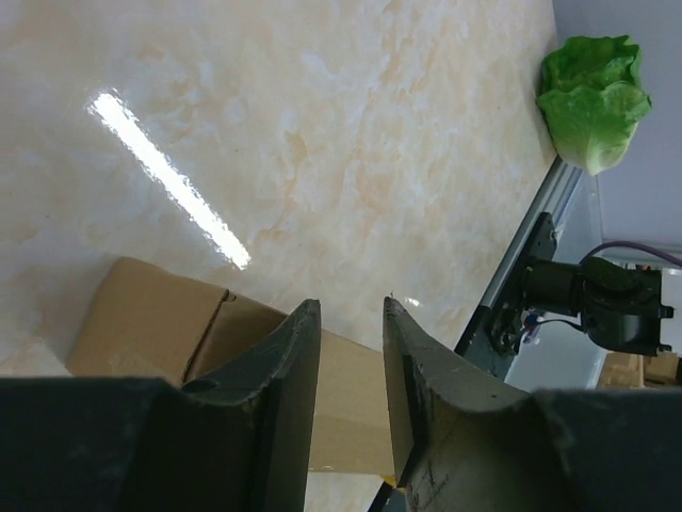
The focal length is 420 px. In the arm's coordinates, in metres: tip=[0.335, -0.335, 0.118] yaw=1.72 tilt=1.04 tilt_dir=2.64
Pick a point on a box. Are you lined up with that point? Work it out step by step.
Box: pixel (157, 322)
Spot straight below the gripper: (212, 277)
Gap right in the image ≈ -0.050 m
Gap up in the image ≈ -0.004 m
Image right, in the arm's axes = (cos(yaw), sin(yaw)) = (cos(1.72), sin(1.72)) = (-0.149, 0.989)
Image up, in the arm's axes = (-sin(yaw), cos(yaw)) = (-0.989, -0.149)
Move = gap right · image right + gap up · image up = -0.050 · (-0.149, 0.989) + (-0.004) · (-0.989, -0.149) = (0.011, -0.049) m
Target = tip + move = (0.335, -0.335) + (0.011, -0.049) = (0.346, -0.384) m
Distance to move = √(0.011² + (-0.049)²) = 0.050 m
Lined up (within 0.02 m)? 0.050 ≥ 0.02, so no
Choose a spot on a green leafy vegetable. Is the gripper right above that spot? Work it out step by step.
Green leafy vegetable: pixel (593, 101)
Spot straight below the gripper: (212, 277)
Gap right in the image ≈ 0.412 m
Gap up in the image ≈ 0.149 m
Image right, in the arm's axes = (cos(yaw), sin(yaw)) = (cos(1.72), sin(1.72)) = (-0.149, 0.989)
Image up, in the arm's axes = (-sin(yaw), cos(yaw)) = (-0.989, -0.149)
Move = gap right · image right + gap up · image up = 0.412 · (-0.149, 0.989) + 0.149 · (-0.989, -0.149) = (-0.209, 0.385) m
Target = tip + move = (0.335, -0.335) + (-0.209, 0.385) = (0.126, 0.050) m
Distance to move = √((-0.209)² + 0.385²) = 0.438 m
Lined up (within 0.02 m)? 0.438 ≥ 0.02, so no
